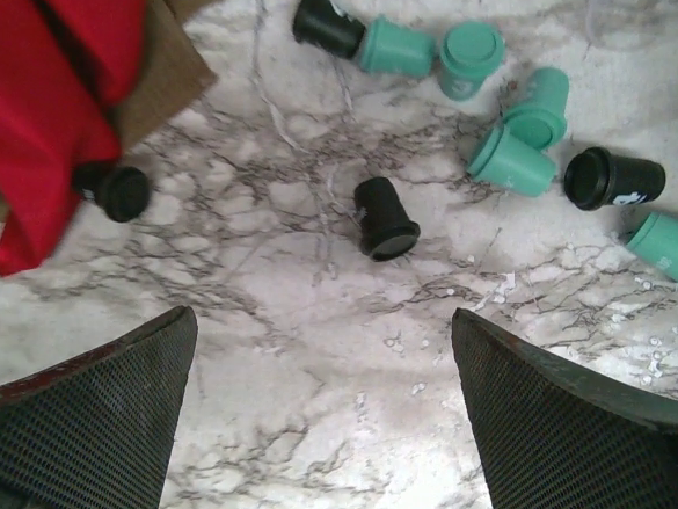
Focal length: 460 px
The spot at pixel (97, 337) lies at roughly 28.6 cm from the camera.
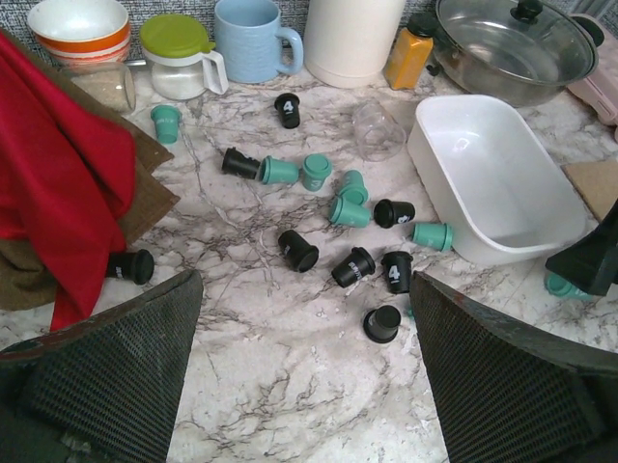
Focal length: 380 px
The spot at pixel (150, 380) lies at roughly 10.0 cm from the camera.
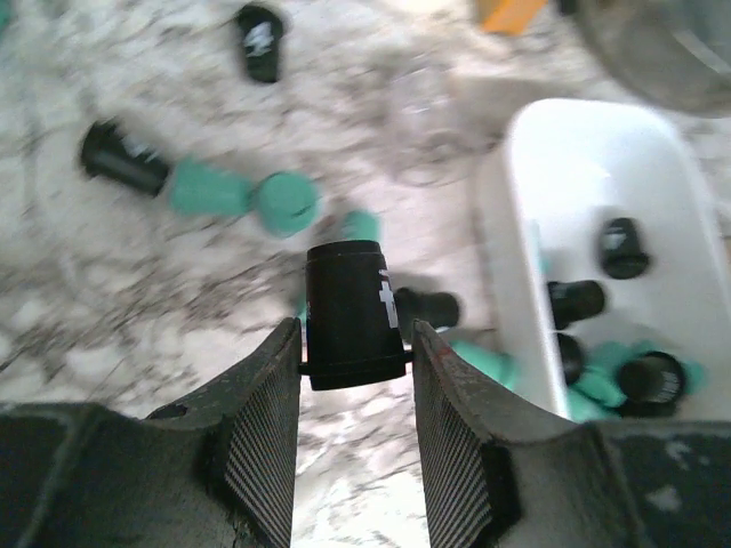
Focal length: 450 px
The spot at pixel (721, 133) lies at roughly 44.6 cm from the camera.
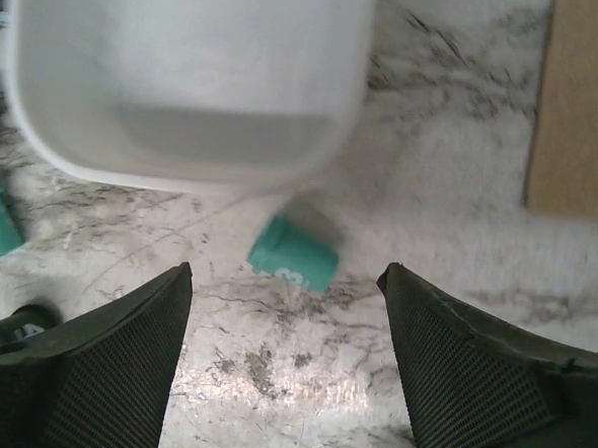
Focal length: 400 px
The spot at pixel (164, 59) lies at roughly 23.7 cm from the camera.
